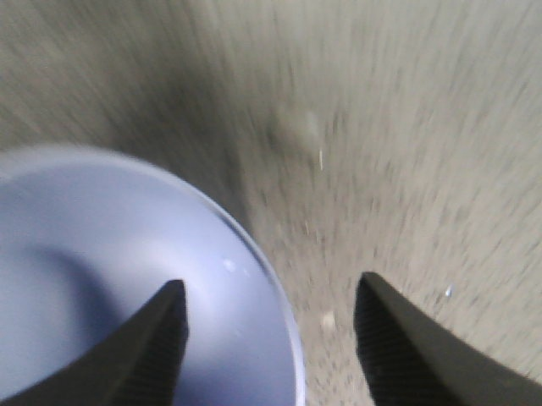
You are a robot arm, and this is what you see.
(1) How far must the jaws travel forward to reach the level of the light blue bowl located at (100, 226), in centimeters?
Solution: 4.8
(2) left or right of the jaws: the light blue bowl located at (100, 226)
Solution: left
